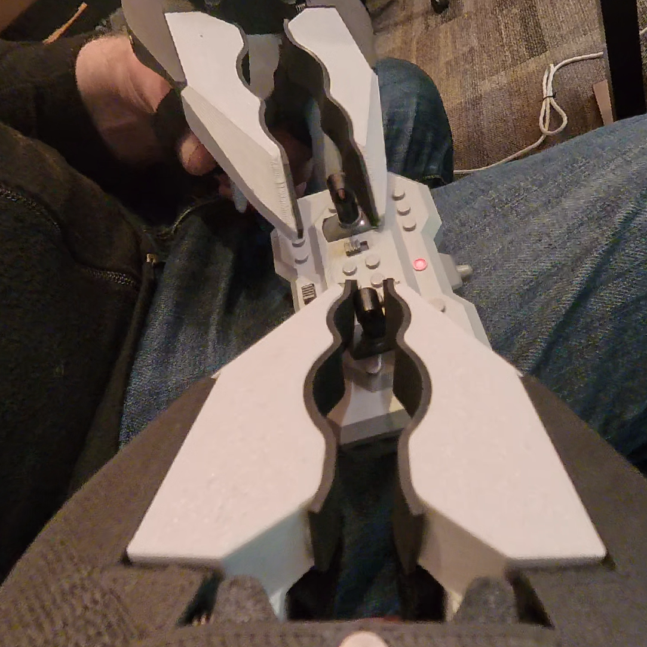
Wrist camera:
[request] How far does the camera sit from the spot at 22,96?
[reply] 0.297 m
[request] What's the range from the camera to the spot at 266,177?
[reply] 0.160 m
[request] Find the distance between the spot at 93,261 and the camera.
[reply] 0.240 m
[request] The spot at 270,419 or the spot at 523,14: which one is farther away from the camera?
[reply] the spot at 523,14
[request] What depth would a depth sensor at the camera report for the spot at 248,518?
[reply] 0.069 m
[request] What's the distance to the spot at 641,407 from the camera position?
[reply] 0.172 m
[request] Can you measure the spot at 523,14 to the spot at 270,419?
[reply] 1.911 m
